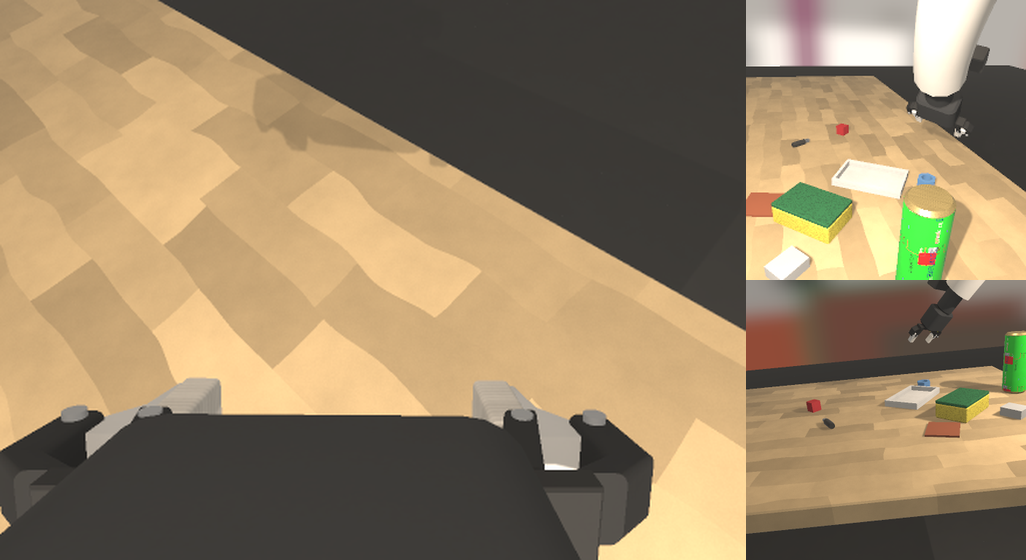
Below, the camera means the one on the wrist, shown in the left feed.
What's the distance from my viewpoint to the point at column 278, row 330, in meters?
about 0.283 meters
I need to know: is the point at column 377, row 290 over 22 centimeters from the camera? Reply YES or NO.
YES
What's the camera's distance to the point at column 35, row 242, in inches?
about 14.0 inches
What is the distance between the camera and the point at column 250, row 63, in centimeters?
about 43.7 centimeters
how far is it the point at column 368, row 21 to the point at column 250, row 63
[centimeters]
about 131.3 centimeters
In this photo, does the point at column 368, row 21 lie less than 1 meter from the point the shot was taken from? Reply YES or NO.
NO
